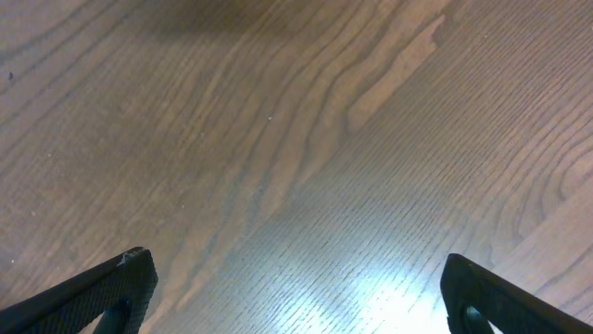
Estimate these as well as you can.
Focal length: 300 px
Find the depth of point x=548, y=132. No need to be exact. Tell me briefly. 27cm from the camera.
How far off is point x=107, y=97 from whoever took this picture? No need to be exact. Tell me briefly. Looks like 25cm.
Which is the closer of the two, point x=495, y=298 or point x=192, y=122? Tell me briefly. Pretty sure it's point x=495, y=298.
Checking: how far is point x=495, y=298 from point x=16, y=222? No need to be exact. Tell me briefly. Best guess: 35cm.
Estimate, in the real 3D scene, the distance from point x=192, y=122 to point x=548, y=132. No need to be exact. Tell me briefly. The distance is about 31cm.
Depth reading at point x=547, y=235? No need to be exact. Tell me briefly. About 27cm.
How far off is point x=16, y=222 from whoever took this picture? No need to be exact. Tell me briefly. That's 26cm.
